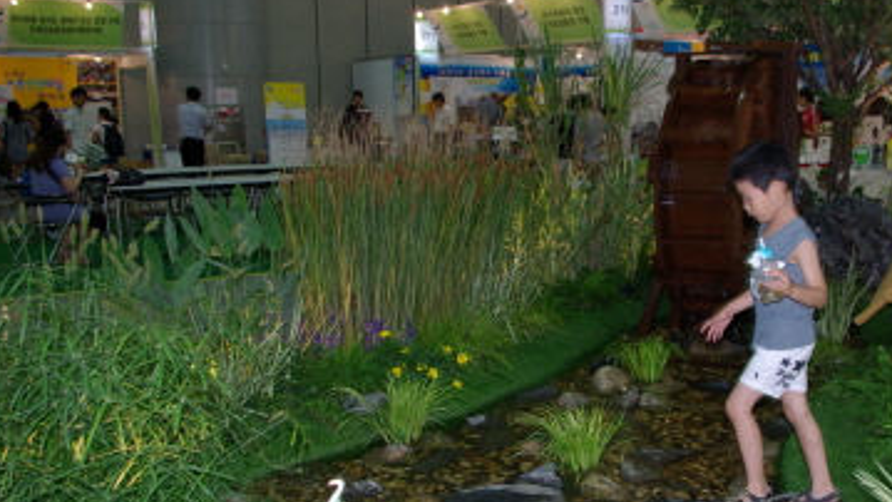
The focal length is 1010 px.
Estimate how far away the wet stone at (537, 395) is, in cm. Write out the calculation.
Endpoints: (516, 399), (559, 389)
Actual size ≈ 25.4 cm
Apparent size = sqrt((559 - 516)^2 + (399 - 389)^2) = 44 px
Depth = focal length * actual size / apparent size = 1010 * 25.4 / 44 = 583.0 cm
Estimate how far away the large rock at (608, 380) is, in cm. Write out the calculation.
Endpoints: (591, 380), (630, 380)
Actual size ≈ 23.4 cm
Apparent size = 630 - 591 = 39 px
Depth = focal length * actual size / apparent size = 1010 * 23.4 / 39 = 606.0 cm
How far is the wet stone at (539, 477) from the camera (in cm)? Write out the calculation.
Endpoints: (517, 479), (563, 485)
Actual size ≈ 20.4 cm
Apparent size = sqrt((563 - 517)^2 + (485 - 479)^2) = 46 px
Depth = focal length * actual size / apparent size = 1010 * 20.4 / 46 = 447.9 cm
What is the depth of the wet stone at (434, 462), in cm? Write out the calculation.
Endpoints: (412, 469), (461, 452)
Actual size ≈ 23.6 cm
Apparent size = sqrt((461 - 412)^2 + (469 - 452)^2) = 52 px
Depth = focal length * actual size / apparent size = 1010 * 23.6 / 52 = 458.4 cm
